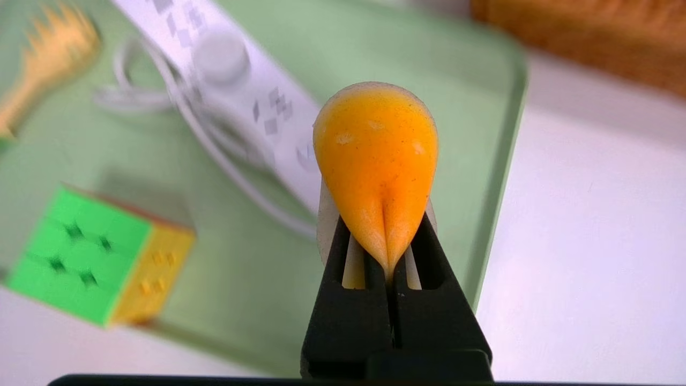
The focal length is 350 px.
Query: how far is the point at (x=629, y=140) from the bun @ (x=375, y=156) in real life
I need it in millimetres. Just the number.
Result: 264
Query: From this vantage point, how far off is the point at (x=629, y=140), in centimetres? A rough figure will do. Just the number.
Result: 26
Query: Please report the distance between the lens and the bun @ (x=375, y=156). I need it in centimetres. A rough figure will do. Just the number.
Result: 10
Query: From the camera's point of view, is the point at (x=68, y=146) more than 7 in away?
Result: yes
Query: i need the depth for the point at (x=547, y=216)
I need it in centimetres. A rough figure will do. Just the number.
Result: 25
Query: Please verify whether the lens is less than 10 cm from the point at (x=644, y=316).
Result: no
